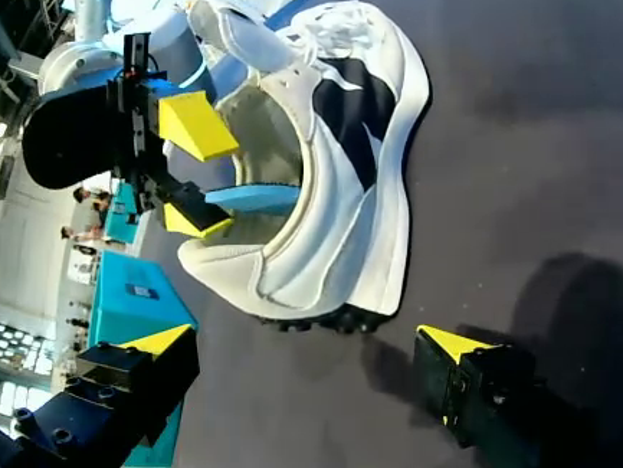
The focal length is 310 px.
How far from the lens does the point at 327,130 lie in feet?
0.506

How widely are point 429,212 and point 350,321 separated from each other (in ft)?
0.282

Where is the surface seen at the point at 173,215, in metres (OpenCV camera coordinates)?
(-0.078, -0.010, 0.160)

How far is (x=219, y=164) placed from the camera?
0.492 meters

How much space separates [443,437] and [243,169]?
0.692ft

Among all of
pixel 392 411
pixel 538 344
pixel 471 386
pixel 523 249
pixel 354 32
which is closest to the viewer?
pixel 471 386

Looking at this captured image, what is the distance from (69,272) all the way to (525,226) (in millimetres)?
6690

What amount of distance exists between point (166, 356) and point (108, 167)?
0.169 meters

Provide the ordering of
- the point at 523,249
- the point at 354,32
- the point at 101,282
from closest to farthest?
the point at 523,249, the point at 354,32, the point at 101,282

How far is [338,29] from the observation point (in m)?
0.186

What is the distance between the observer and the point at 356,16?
189 millimetres

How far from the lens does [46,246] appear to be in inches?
175.55

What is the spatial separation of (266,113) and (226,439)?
329mm

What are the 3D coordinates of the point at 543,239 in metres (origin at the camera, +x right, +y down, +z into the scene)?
(0.119, 0.005, 0.123)

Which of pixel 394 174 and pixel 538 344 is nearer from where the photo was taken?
pixel 538 344

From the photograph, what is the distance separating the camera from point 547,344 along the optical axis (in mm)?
108

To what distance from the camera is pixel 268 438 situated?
0.757ft

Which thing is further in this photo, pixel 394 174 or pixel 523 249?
pixel 394 174

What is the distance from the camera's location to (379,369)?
0.178 meters

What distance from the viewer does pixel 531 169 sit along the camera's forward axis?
5.30 inches

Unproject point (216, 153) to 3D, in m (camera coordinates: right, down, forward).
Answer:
(-0.043, -0.036, 0.129)

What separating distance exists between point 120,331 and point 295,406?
24.5cm

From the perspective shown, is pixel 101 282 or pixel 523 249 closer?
pixel 523 249
